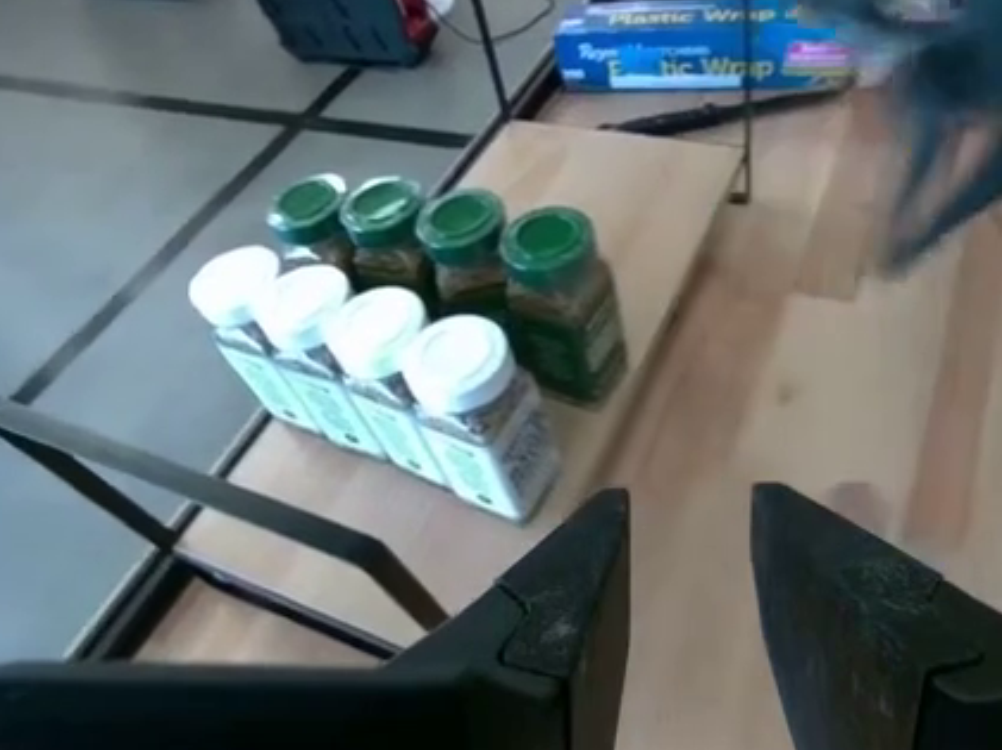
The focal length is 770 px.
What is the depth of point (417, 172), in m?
2.065
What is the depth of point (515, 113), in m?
0.672
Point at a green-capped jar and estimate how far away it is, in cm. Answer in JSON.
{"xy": [381, 205], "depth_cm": 39.2}
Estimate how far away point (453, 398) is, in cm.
31.2
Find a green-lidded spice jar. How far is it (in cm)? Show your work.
Location: (308, 203)
Edges: (276, 235), (342, 227)
Size in pixels = √((342 − 276)² + (235 − 227)²) = 66 px
Physical size ≈ 3.4 cm
Depth = focal length × physical size / size in pixels = 770 × 3.4 / 66 = 39.7 cm
